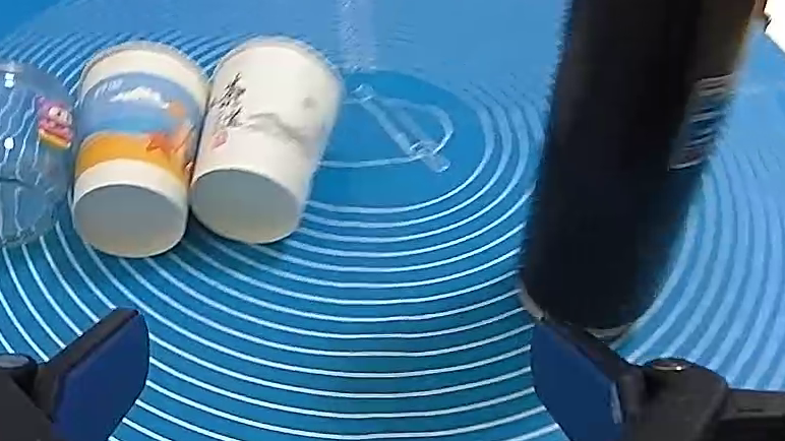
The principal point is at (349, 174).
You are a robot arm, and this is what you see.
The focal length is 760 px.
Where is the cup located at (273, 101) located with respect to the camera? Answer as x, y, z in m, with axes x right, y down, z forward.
(-0.034, -0.019, 0.347)
